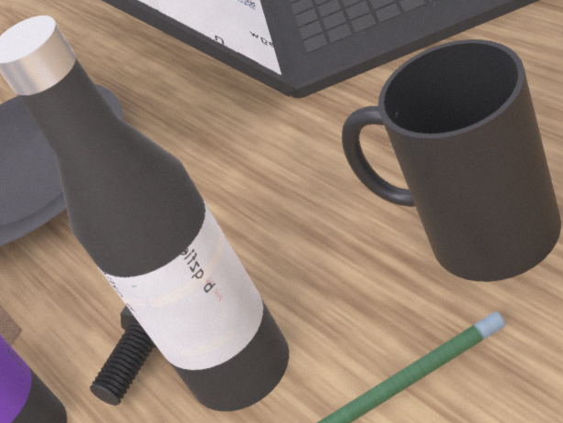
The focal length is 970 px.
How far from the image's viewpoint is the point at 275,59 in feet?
2.304

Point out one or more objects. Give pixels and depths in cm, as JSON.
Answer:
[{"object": "bottle", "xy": [146, 227], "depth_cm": 43.0}, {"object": "mug", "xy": [472, 168], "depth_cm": 46.3}]

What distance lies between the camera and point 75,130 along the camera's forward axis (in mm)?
407

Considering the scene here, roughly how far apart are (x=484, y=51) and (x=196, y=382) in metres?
0.226

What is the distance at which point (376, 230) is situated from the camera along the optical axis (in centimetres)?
57.7

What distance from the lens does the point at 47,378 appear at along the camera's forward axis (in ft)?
1.938

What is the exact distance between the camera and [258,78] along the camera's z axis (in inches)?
26.63

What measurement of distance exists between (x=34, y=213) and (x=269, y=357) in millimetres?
270

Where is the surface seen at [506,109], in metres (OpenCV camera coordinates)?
(0.104, -0.047, 0.449)

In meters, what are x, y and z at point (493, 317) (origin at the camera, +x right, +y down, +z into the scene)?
(0.108, 0.053, 0.491)

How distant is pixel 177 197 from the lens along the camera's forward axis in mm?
438

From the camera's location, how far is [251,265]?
0.595 meters

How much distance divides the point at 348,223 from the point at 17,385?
213mm

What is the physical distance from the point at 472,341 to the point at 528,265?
0.183 feet

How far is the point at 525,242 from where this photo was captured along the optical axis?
1.647ft
